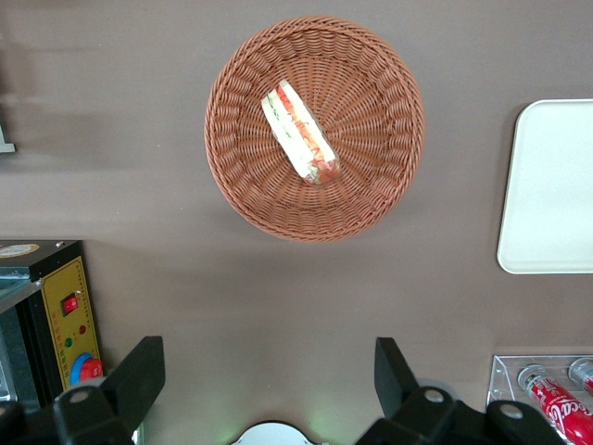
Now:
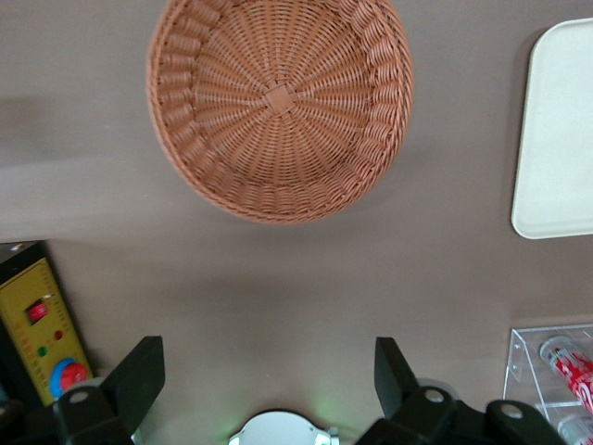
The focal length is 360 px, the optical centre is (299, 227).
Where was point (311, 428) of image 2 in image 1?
[305, 442]
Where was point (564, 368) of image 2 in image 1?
[539, 392]
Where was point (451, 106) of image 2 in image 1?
[452, 156]
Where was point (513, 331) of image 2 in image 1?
[495, 357]
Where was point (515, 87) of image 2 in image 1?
[504, 146]
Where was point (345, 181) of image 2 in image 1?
[360, 210]
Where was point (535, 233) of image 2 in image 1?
[516, 269]
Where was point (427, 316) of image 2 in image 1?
[420, 338]
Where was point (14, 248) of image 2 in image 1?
[57, 245]
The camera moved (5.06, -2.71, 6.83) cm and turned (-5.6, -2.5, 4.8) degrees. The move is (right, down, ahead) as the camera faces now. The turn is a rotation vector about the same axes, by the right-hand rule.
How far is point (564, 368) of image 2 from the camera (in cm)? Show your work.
In image 1: (539, 392)
Lens distortion: small
Corrected for the turn = (539, 392) rotated by (5.6, 2.5, -4.8) degrees = (565, 335)
Parallax in y = 335 − 368 = -33 px
Pixels from centre = 335 − 227 = 108 px
Depth = (focal length × move down − pixels from centre × move ahead) / parallax = (360 × (-2.71) − 108 × 6.83) / (-33) = (-975.6 − 737.64) / (-33) = -1713.24 / (-33) = 51.9 cm
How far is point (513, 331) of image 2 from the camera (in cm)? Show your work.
In image 1: (495, 357)
Lens distortion: small
Corrected for the turn = (495, 357) rotated by (5.6, 2.5, -4.8) degrees = (519, 304)
Parallax in y = 304 − 331 = -27 px
Pixels from centre = 304 − 227 = 77 px
Depth = (focal length × move down − pixels from centre × move ahead) / parallax = (360 × (-2.71) − 77 × 6.83) / (-27) = (-975.6 − 525.91) / (-27) = -1501.51 / (-27) = 55.6 cm
